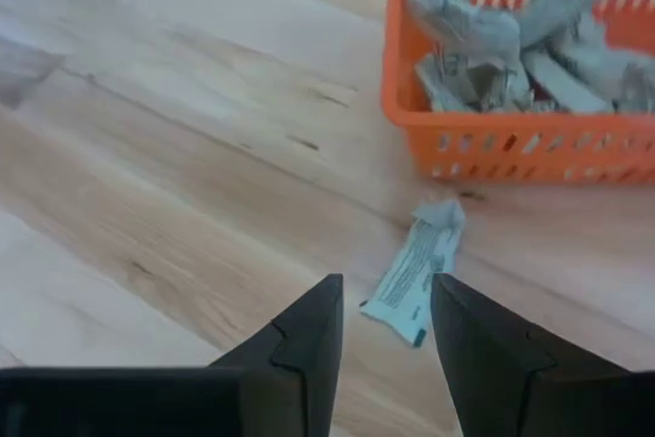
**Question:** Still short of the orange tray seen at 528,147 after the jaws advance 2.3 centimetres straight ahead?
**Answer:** yes

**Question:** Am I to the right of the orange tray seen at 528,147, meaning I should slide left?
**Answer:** no

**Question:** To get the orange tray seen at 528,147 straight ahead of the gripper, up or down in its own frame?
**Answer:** up

